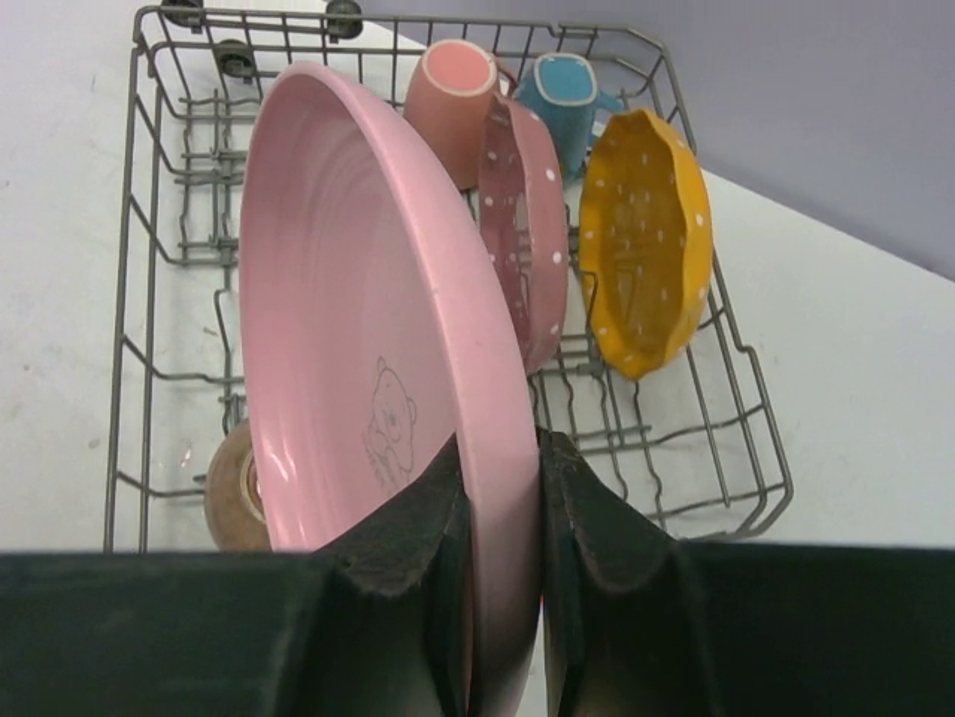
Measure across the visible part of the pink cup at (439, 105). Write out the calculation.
True size: about 6.5 cm
Opposite edges: (406, 93), (484, 122)
Apparent size = sqrt((484 - 406)^2 + (122 - 93)^2) = 83 px
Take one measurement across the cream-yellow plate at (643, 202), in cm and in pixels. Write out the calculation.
True size: about 17.9 cm
Opposite edges: (646, 111), (646, 372)
Apparent size = 372 - 111 = 261 px
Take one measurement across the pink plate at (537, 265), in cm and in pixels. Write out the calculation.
True size: about 16.7 cm
Opposite edges: (512, 100), (535, 370)
Apparent size = sqrt((535 - 512)^2 + (370 - 100)^2) = 271 px
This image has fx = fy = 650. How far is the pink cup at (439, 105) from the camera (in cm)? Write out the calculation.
Depth = focal length * true size / apparent size = 650 * 6.5 / 83 = 50.9 cm
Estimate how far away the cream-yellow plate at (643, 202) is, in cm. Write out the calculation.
Depth = focal length * true size / apparent size = 650 * 17.9 / 261 = 44.6 cm
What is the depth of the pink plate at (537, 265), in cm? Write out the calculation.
Depth = focal length * true size / apparent size = 650 * 16.7 / 271 = 40.1 cm
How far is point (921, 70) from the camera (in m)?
0.50
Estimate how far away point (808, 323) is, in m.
0.61
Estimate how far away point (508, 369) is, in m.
0.11
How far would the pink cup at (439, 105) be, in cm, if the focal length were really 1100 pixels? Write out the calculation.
Depth = focal length * true size / apparent size = 1100 * 6.5 / 83 = 86.1 cm
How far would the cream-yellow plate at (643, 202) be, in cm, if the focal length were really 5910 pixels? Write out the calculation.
Depth = focal length * true size / apparent size = 5910 * 17.9 / 261 = 405.3 cm
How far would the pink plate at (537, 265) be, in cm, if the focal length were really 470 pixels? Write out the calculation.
Depth = focal length * true size / apparent size = 470 * 16.7 / 271 = 29.0 cm
